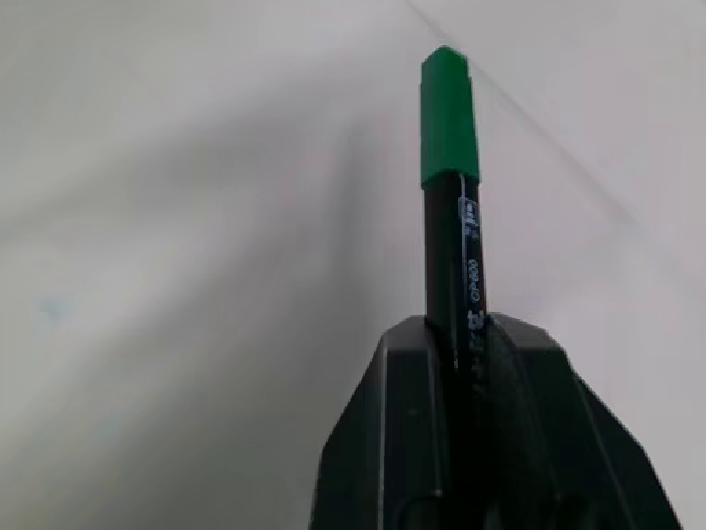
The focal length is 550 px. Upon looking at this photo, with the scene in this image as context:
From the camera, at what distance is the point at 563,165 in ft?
0.814

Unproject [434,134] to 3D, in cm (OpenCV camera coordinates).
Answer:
(1.6, -2.6, 10.9)

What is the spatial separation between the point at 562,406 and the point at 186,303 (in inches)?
5.34

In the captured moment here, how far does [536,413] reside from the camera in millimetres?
62

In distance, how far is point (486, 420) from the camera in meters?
0.077

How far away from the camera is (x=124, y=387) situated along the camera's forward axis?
16.1cm

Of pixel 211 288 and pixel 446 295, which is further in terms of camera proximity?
pixel 211 288

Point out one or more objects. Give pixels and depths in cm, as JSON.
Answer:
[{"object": "marker", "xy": [456, 270], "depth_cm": 9.2}, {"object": "green cap", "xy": [449, 114], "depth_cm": 11.0}]

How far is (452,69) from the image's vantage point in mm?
118

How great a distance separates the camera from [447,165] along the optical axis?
0.336 feet

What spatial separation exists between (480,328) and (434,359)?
0.017m

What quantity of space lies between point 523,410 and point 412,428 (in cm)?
1.4

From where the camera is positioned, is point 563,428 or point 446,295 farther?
point 446,295

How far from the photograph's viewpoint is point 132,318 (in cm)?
16.9

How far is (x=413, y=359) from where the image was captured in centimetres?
7.2

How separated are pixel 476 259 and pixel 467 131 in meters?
0.030

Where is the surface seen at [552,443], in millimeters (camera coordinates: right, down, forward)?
(22, 20, 59)
